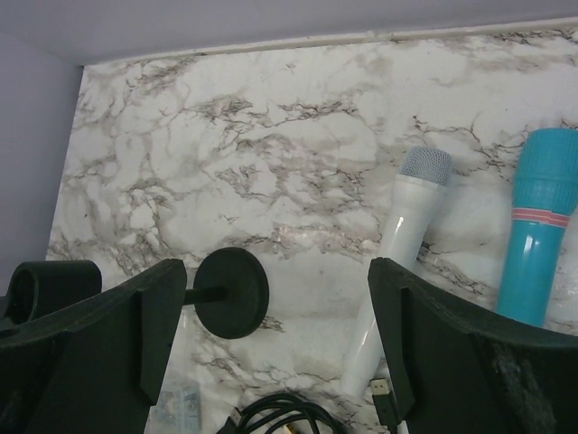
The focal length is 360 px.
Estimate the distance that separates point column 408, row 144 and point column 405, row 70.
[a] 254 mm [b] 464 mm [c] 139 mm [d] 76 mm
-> [d] 76 mm
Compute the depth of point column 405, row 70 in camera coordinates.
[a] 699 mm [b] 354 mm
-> [b] 354 mm
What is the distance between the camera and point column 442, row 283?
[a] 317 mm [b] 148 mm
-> [a] 317 mm
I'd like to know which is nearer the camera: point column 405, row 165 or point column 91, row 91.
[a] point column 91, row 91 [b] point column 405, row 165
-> [b] point column 405, row 165
